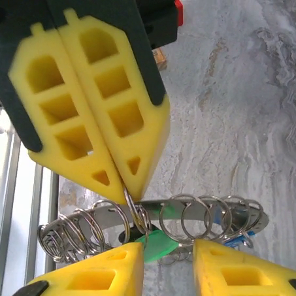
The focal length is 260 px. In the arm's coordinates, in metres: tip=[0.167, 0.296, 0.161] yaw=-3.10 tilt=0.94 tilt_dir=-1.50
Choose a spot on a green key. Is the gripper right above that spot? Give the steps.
Green key: at (159, 247)
Where the gripper would land: (176, 278)
Offset right in the picture ≈ -0.005 m
Offset up in the picture ≈ 0.006 m
Picture right, in the arm's axes = (cos(yaw), sin(yaw)) = (cos(-3.10), sin(-3.10)) = (-0.999, -0.042)
Picture up, in the arm's axes = (-sin(yaw), cos(yaw)) = (0.042, -0.999)
Move = offset right × picture right + offset up × picture up = -0.005 × (-0.999, -0.042) + 0.006 × (0.042, -0.999) = (0.005, -0.006) m
Goal = tip + move = (0.167, 0.296) + (0.005, -0.006) = (0.172, 0.290) m
Length of the move = √(0.005² + (-0.006)²) = 0.008 m
Lined up (within 0.02 m)? 0.008 < 0.02, so yes
